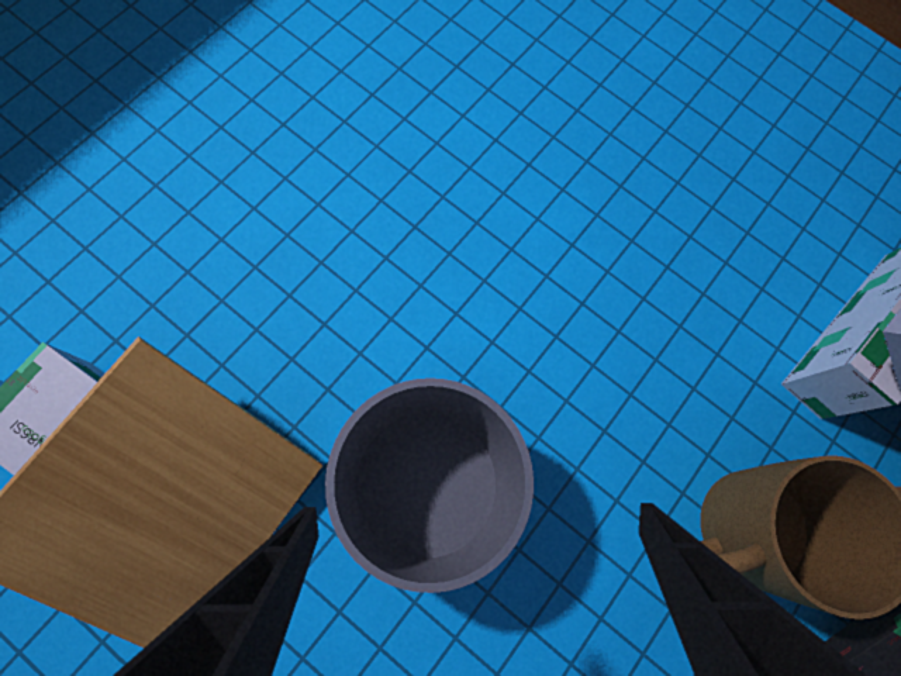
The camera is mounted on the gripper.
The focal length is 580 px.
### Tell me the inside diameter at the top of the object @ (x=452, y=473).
3.4 in

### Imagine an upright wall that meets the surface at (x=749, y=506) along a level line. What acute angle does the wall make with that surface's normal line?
88°

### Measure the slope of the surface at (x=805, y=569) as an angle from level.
85°

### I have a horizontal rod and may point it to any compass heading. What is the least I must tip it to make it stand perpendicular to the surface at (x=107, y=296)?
90°

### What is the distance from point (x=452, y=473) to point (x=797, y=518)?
8.0 in

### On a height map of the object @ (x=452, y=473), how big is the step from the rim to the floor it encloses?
2.6 in

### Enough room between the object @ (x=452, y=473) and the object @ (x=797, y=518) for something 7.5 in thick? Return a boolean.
false

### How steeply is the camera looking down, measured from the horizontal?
74°

